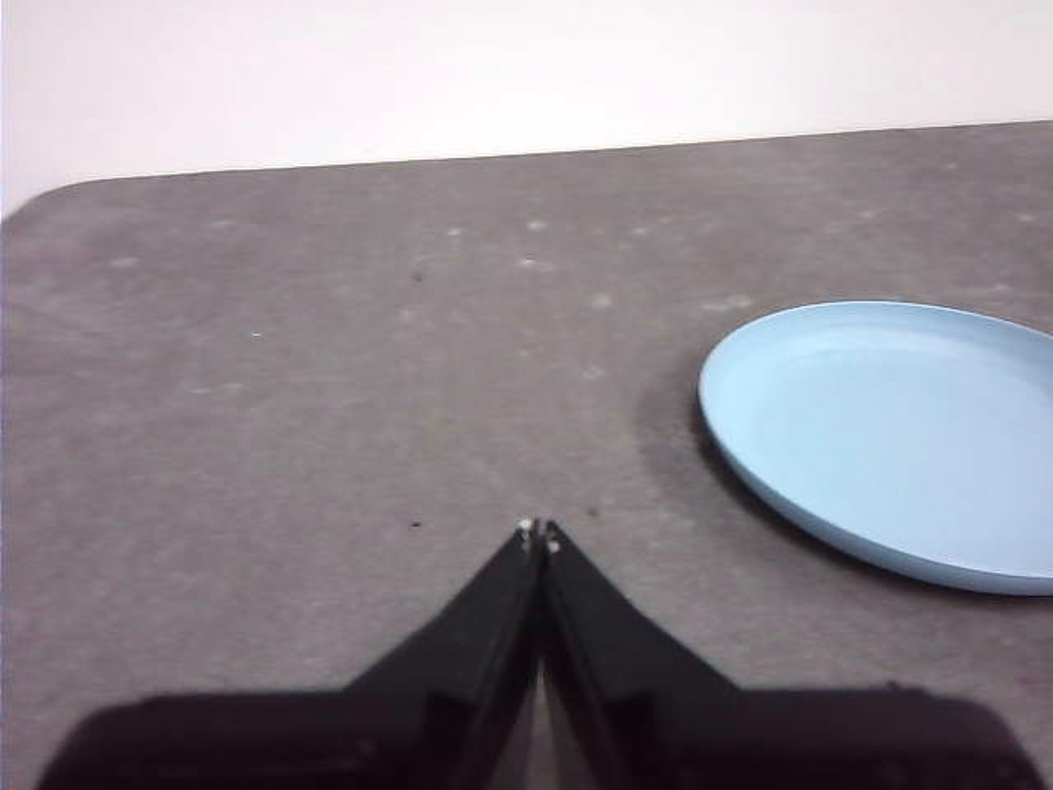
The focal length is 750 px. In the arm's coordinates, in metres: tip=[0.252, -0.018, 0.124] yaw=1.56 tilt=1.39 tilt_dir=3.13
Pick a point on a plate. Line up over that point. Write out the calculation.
Plate: pixel (897, 435)
Spot straight below the gripper: below the picture
Gap right in the picture ~ 0.161 m
Gap up in the picture ~ 0.184 m
Picture right, in the arm's axes = (cos(yaw), sin(yaw)) = (cos(1.56), sin(1.56)) = (0.011, 1.000)
Picture up, in the arm's axes = (-sin(yaw), cos(yaw)) = (-1.000, 0.011)
Move = gap right * picture right + gap up * picture up = 0.161 * (0.011, 1.000) + 0.184 * (-1.000, 0.011) = (-0.182, 0.163) m
Target = tip + move = (0.252, -0.018) + (-0.182, 0.163) = (0.070, 0.145) m
Length of the move = sqrt((-0.182)**2 + 0.163**2) = 0.244 m
Lined up already (within 0.02 m)? 0.244 >= 0.02, so no
